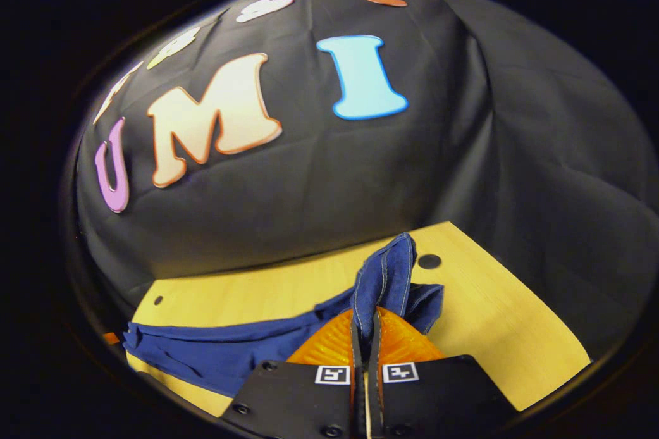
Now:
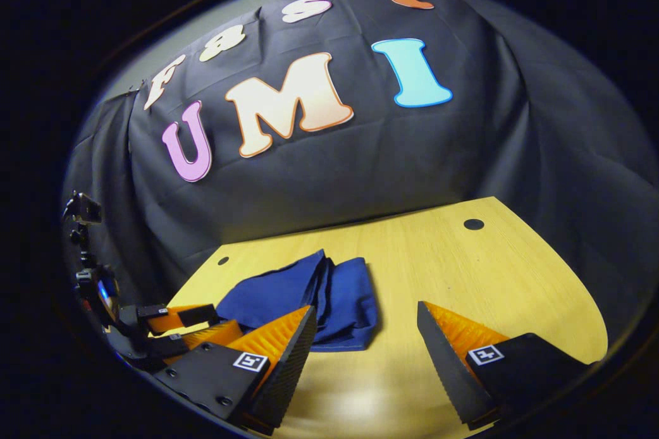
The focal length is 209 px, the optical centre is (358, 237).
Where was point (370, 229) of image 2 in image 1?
[303, 268]
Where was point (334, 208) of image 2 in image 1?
[261, 245]
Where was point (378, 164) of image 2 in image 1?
[309, 191]
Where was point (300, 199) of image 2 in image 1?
[224, 234]
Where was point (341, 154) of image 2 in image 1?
[265, 181]
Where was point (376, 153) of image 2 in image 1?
[306, 178]
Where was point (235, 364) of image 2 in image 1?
on the gripper
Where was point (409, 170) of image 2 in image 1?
[347, 198]
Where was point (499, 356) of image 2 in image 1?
on the gripper
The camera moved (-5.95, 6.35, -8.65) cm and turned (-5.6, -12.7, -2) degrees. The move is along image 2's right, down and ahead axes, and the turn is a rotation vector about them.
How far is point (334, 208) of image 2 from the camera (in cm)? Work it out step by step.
Match in image 1: (261, 245)
Lens distortion: too large to triangulate
Depth: about 62.0 cm
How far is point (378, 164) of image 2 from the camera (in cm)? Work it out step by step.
Match in image 1: (309, 191)
Lens distortion: too large to triangulate
Depth: about 53.5 cm
